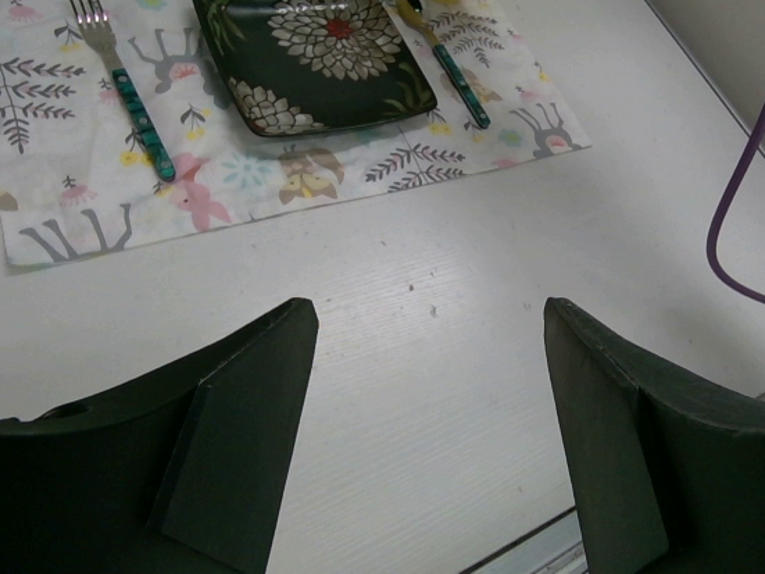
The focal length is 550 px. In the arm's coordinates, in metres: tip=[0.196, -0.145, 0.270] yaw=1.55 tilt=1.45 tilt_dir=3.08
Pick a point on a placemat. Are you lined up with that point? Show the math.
Placemat: pixel (81, 192)
Going straight down, the gripper lands at: (315, 471)
Error right in the image ≈ -0.197 m
Error up in the image ≈ 0.184 m
Image right, in the arm's axes = (cos(yaw), sin(yaw)) = (cos(1.55), sin(1.55)) = (0.021, 1.000)
Image up, in the arm's axes = (-sin(yaw), cos(yaw)) = (-1.000, 0.021)
Move = error right × image right + error up × image up = -0.197 × (0.021, 1.000) + 0.184 × (-1.000, 0.021) = (-0.188, -0.193) m
Target = tip + move = (0.196, -0.145) + (-0.188, -0.193) = (0.008, -0.338) m
Distance to move = √((-0.188)² + (-0.193)²) = 0.269 m
Lined up (within 0.02 m)? 0.269 ≥ 0.02, so no
